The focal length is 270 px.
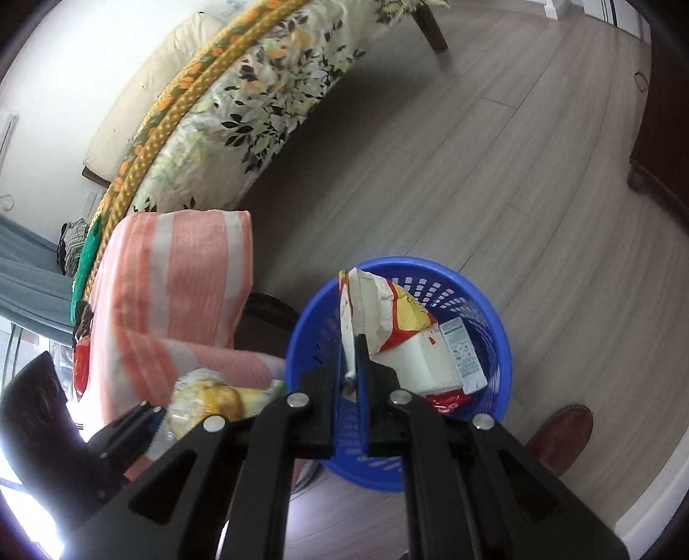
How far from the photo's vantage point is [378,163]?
672mm

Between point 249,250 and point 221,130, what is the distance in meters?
0.344

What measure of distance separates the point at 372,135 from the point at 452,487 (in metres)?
0.839

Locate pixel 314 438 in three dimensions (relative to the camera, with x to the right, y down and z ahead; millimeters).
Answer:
(-8, 42, 64)

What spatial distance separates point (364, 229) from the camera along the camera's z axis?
2.081ft

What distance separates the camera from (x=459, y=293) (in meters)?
0.255

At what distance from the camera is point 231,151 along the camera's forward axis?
53.4 cm

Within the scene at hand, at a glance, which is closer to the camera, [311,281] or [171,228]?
[171,228]

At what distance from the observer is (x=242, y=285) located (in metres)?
0.365

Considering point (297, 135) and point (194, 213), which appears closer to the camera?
point (194, 213)

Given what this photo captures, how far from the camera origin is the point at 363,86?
81.8 cm

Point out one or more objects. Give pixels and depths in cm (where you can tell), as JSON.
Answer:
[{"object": "pink striped cloth", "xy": [181, 280], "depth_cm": 28.5}, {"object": "shoe", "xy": [564, 430]}, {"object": "basket", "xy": [429, 266], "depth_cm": 25.3}, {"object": "white box", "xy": [463, 357]}]

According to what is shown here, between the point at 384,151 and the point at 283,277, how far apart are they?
1.499 feet

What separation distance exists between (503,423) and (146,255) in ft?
1.980

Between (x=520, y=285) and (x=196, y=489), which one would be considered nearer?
(x=196, y=489)

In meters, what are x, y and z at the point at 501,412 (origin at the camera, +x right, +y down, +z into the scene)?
(0.137, 0.111, 0.182)

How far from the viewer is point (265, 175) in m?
0.941

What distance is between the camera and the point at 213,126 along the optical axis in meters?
0.471
